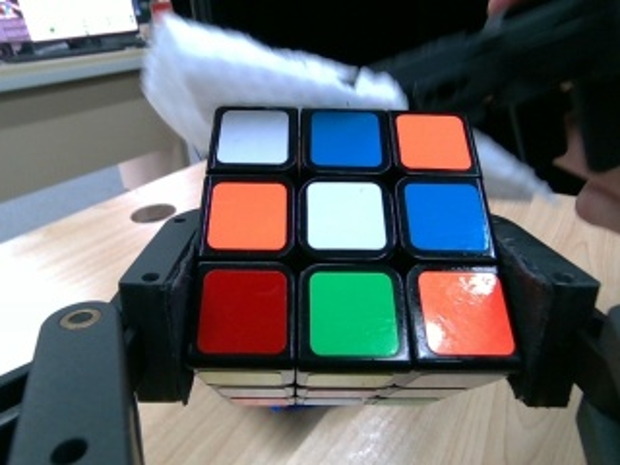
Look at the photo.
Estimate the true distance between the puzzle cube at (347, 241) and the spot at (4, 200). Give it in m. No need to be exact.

1.64

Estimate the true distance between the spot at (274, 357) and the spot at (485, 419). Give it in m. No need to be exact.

0.19

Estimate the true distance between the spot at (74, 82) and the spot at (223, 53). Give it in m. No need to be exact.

1.64

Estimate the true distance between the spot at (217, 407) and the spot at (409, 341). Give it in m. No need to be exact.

0.18

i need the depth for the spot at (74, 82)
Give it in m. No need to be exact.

1.46

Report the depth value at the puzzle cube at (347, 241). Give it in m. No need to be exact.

0.09

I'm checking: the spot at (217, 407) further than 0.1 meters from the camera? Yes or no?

yes

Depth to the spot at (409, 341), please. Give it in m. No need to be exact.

0.08

